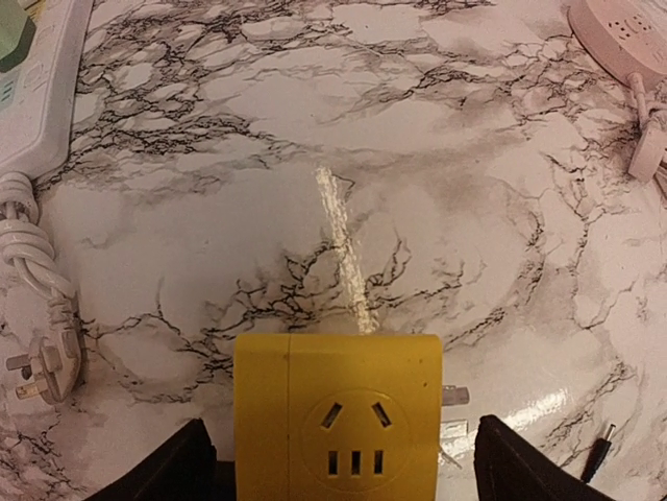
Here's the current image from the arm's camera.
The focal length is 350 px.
1. As seen in the photo, which lies farther from the camera: the surface at (630, 110) or the yellow cube adapter at (335, 412)? Use a full sentence.
When the surface at (630, 110) and the yellow cube adapter at (335, 412) are compared by camera distance, the farther is the surface at (630, 110).
2. the depth at the surface at (602, 286)? Use a full sentence.
From the lens, the surface at (602, 286) is about 16.1 cm away.
3. nearer the camera? the surface at (138, 181) or the surface at (236, 436)
Use a full sentence.
Of the surface at (138, 181) and the surface at (236, 436), nearest the camera position is the surface at (236, 436).
4. hey which is further back, the surface at (370, 398) or the surface at (386, 227)
Use a full sentence.
Of the surface at (370, 398) and the surface at (386, 227), the more distant from the viewpoint is the surface at (386, 227).
5. Range to the surface at (524, 272)? Use a full sentence.
The distance between the camera and the surface at (524, 272) comes out to 16.0 cm.
